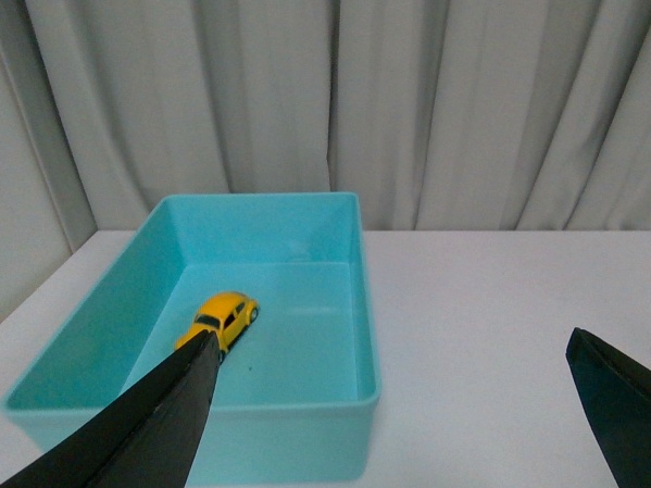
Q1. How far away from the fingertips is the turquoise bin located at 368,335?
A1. The gap between the jaw tips and the turquoise bin located at 368,335 is about 217 mm.

